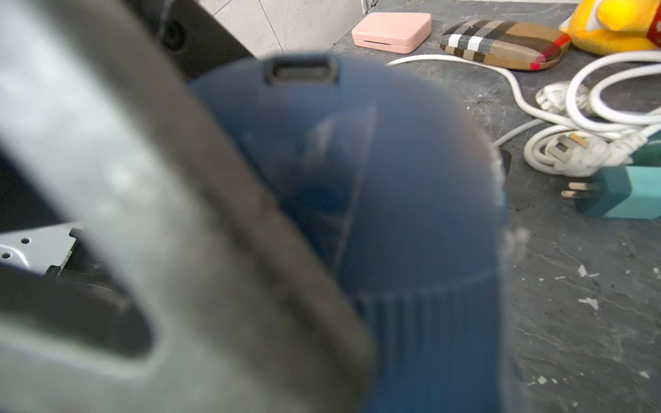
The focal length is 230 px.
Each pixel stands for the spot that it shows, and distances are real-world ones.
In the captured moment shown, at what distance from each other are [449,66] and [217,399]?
18.71 inches

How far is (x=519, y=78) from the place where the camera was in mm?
310

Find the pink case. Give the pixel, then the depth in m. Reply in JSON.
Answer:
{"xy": [392, 32], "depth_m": 0.439}

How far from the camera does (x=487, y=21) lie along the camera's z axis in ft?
1.102

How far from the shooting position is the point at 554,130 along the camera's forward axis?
241 mm

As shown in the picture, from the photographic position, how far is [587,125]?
21.2cm

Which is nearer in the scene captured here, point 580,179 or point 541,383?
point 541,383

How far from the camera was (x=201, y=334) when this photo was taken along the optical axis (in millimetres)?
36

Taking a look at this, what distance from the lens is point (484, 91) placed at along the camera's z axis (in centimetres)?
32.6

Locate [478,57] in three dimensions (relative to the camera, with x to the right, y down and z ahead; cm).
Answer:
(22.9, -20.0, 33.1)

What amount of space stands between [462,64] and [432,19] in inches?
6.51

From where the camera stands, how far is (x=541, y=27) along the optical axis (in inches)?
11.67

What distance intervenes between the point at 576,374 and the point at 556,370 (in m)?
0.011

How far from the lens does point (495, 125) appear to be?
295mm

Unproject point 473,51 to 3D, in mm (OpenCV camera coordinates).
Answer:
(224, -209, 332)

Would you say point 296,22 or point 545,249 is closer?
point 545,249

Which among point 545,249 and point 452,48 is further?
point 452,48

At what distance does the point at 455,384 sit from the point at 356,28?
0.600m
